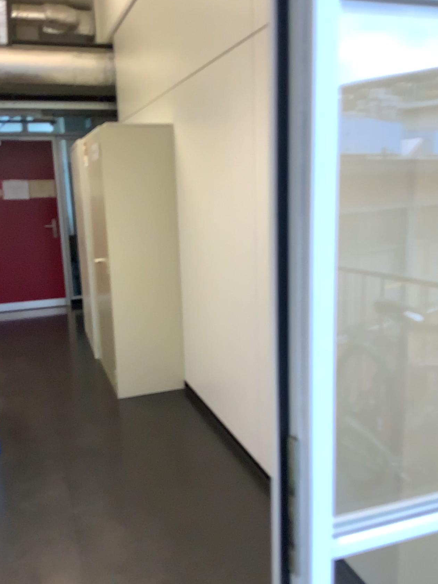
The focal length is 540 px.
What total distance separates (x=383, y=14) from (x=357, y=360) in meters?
1.23

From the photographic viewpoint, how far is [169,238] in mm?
3887

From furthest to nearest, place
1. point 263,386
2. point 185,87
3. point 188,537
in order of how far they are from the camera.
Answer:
1. point 185,87
2. point 263,386
3. point 188,537

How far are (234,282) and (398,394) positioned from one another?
1.41 m

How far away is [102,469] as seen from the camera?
2.90 meters

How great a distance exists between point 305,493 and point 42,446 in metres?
2.70

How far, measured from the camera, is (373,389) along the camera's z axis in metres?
1.84

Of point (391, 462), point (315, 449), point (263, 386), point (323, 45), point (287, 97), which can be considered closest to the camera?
point (323, 45)

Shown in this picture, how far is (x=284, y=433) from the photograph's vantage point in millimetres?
817

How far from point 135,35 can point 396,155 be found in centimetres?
382

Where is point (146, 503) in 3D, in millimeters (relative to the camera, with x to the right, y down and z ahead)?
(-344, 1003, 2575)

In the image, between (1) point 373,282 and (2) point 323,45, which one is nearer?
(2) point 323,45

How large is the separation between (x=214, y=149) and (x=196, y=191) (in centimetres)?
47

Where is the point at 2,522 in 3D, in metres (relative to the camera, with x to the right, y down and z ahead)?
(-0.98, 1.04, 2.46)

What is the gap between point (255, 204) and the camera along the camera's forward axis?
2.65m

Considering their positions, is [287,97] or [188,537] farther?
[188,537]

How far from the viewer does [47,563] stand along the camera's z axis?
2182 millimetres

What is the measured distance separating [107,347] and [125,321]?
64 centimetres

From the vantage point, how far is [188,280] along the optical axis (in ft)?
12.6

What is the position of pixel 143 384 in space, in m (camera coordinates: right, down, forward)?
(-0.55, 0.67, 3.97)

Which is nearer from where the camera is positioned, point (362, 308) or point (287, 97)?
point (287, 97)

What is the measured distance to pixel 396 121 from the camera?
1.60m

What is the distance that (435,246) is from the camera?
1519 millimetres
